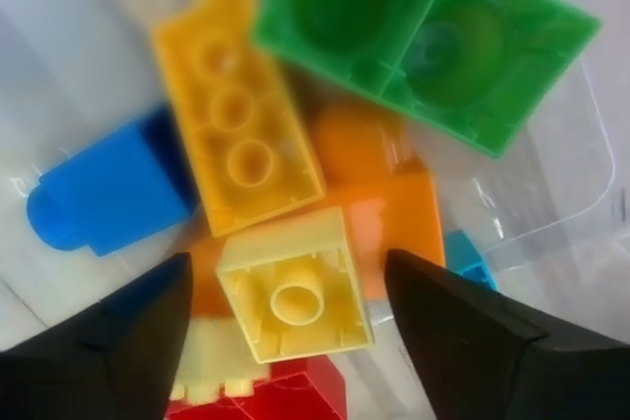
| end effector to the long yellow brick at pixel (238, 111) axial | 1.1 centimeters |
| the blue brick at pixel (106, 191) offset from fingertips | 5.6 centimeters to the left, 2.1 centimeters up, 0.9 centimeters forward |
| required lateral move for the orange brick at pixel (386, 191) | right |
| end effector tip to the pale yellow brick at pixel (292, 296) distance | 1.2 centimeters |
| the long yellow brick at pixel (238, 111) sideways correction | 1.7 centimeters to the left |
